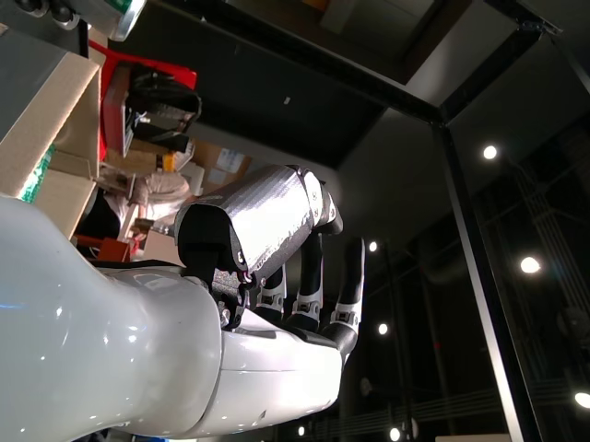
What is the depth value of pixel (439, 338)?
=> 409 centimetres
How far off is pixel (173, 190) from whoever took this picture?
=> 231 centimetres
What's the depth of pixel (372, 66) in this frame?
=> 288 centimetres
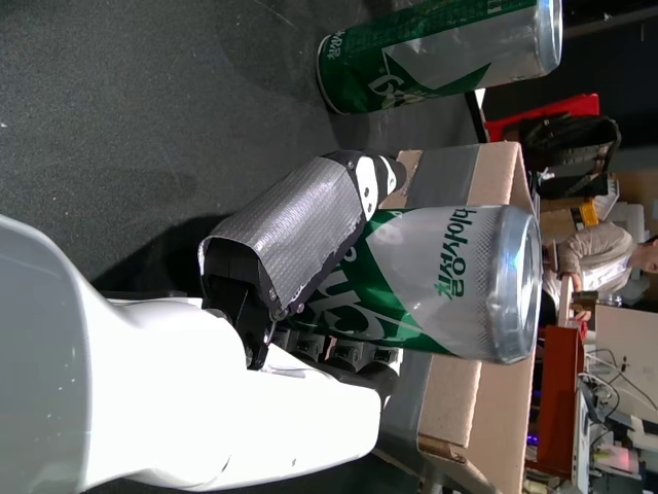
What is the depth value of pixel (545, 364)?
=> 120 centimetres
How far off is pixel (415, 62) from whoever took this picture?
=> 22 centimetres
What's the depth of pixel (640, 407) in this frame?
=> 152 centimetres
